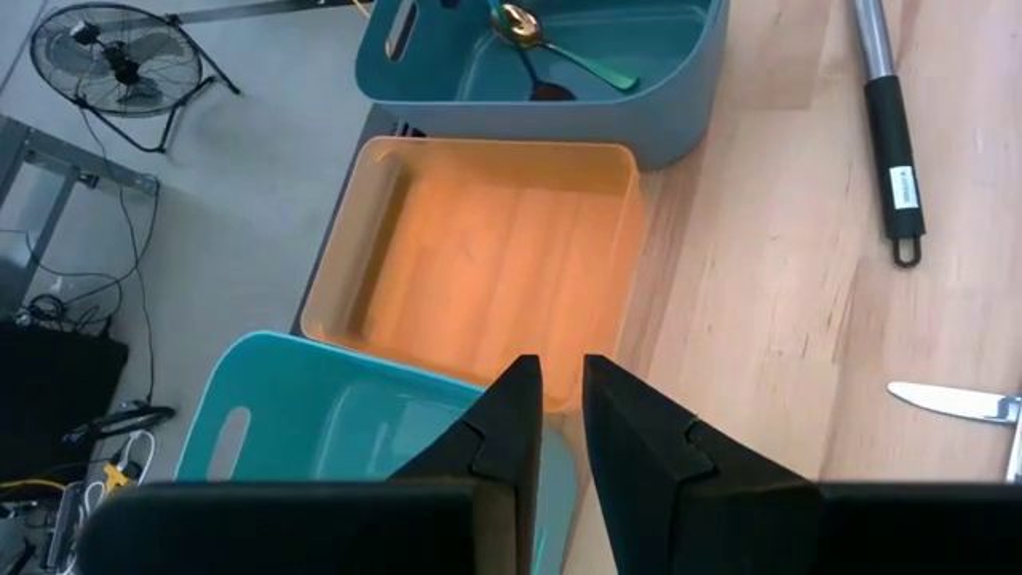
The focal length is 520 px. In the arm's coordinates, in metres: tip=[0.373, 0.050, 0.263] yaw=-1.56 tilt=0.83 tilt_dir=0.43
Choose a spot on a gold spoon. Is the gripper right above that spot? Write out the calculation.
Gold spoon: pixel (550, 45)
Going straight down, the gripper lands at: (703, 464)
Offset right in the picture ≈ -0.082 m
Offset up in the picture ≈ 0.374 m
Picture right, in the arm's axes = (cos(yaw), sin(yaw)) = (cos(-1.56), sin(-1.56)) = (0.011, -1.000)
Picture up, in the arm's axes = (-sin(yaw), cos(yaw)) = (1.000, 0.011)
Move = offset right × picture right + offset up × picture up = -0.082 × (0.011, -1.000) + 0.374 × (1.000, 0.011) = (0.373, 0.086) m
Goal = tip + move = (0.373, 0.050) + (0.373, 0.086) = (0.746, 0.136) m
Length of the move = √(0.373² + 0.086²) = 0.383 m
Lined up (within 0.02 m)? 0.383 ≥ 0.02, so no
